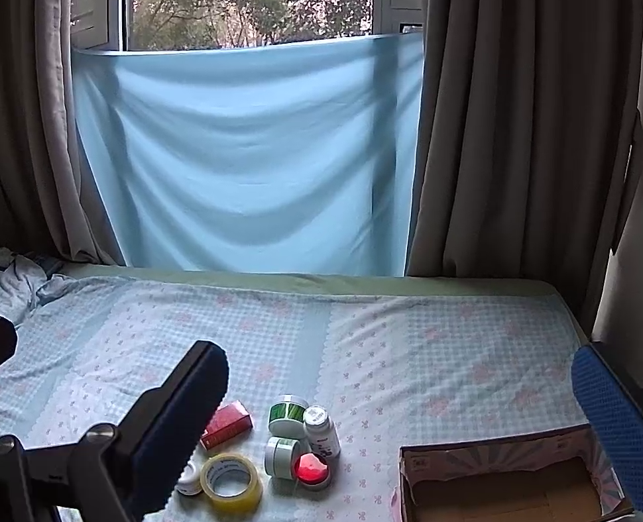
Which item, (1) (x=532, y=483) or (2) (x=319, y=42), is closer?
(1) (x=532, y=483)

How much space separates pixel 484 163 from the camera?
0.905 m

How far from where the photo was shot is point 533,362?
29.10 inches

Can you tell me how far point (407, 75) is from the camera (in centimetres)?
103.0

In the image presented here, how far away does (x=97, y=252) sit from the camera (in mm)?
1301

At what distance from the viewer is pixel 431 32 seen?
2.595 feet

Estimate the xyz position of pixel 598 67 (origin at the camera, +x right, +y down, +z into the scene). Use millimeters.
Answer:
(633, -453, 707)

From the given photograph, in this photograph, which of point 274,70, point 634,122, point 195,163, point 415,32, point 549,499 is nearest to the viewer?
point 549,499

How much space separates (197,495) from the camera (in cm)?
57.7

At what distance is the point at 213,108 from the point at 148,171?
34.1 centimetres

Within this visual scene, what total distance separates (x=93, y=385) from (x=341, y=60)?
3.432 feet

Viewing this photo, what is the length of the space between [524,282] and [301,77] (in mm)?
852

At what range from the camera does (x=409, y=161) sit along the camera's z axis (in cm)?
114.7

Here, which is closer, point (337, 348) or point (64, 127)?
point (337, 348)

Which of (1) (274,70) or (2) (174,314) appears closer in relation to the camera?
(2) (174,314)

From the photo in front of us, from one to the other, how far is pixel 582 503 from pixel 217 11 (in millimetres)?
1484

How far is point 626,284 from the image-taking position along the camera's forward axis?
827 millimetres

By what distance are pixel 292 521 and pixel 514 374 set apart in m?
0.505

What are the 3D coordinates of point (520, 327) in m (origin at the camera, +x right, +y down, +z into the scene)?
(0.443, 0.159, 0.836)

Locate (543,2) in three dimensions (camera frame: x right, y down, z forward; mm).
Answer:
(483, -595, 686)

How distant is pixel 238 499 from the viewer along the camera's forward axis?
0.542 m

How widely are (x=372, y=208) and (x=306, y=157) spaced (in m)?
0.260

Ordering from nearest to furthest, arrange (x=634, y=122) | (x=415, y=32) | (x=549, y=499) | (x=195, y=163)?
1. (x=549, y=499)
2. (x=634, y=122)
3. (x=415, y=32)
4. (x=195, y=163)
